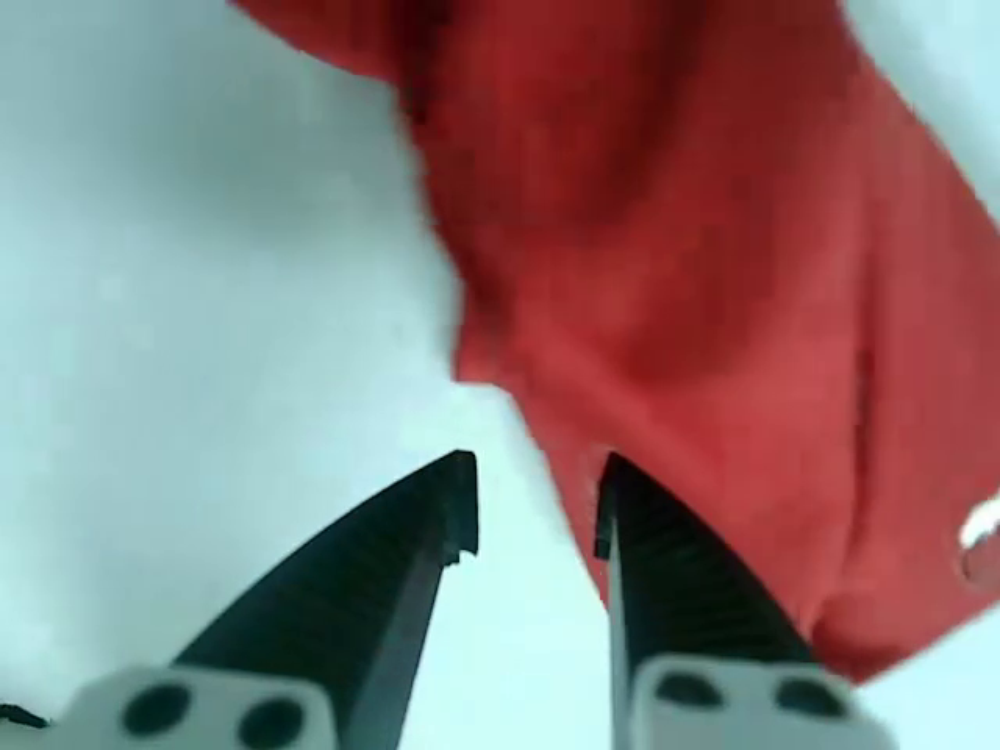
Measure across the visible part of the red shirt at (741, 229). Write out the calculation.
Physical span ~ 10.6 cm
Opposite edges: (482, 382), (923, 123)
Span in the image = sqrt((923 - 482)**2 + (382 - 123)**2) = 511 px
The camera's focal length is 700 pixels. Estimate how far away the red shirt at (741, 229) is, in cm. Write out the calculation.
Distance from the camera = focal length * physical span / span in the image = 700 * 10.6 / 511 = 14.5 cm
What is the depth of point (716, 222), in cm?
14.9
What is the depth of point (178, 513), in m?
0.187
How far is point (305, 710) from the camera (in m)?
0.073
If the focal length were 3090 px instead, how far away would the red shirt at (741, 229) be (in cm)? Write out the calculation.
Distance from the camera = focal length * physical span / span in the image = 3090 * 10.6 / 511 = 64.1 cm
